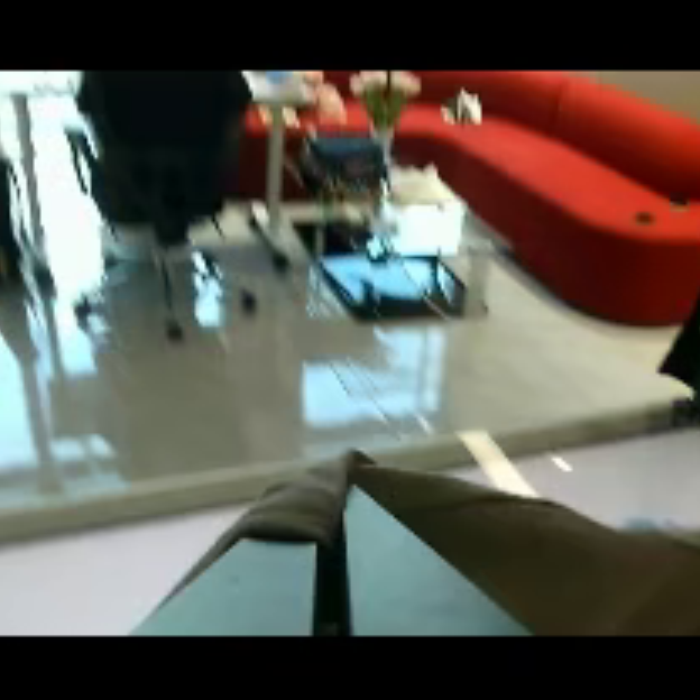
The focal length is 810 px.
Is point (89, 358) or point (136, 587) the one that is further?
point (89, 358)

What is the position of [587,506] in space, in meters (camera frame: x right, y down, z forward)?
(0.326, 0.216, 1.121)

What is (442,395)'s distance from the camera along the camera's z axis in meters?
1.391

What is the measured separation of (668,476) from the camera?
1188 millimetres

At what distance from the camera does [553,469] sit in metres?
1.193

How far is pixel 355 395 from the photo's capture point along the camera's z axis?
4.538 feet

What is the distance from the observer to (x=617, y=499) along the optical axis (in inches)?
44.70

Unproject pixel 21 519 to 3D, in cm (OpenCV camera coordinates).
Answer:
(-43.9, 22.8, 106.3)

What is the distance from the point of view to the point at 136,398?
4.450 ft

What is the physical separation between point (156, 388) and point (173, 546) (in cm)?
41.4

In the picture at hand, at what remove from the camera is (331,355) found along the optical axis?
1.507 meters

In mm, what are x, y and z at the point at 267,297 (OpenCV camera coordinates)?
(-174, -110, 1704)

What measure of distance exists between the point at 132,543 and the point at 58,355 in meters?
0.564

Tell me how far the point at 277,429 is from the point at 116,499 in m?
0.290

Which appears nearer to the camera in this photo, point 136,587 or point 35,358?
point 136,587

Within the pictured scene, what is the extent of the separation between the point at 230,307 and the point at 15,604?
0.830 m

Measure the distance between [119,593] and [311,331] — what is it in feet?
2.407

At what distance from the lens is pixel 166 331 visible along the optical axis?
156.5 cm

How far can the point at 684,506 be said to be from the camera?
112.5 centimetres

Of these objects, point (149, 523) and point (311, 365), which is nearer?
point (149, 523)

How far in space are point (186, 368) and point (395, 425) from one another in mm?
403
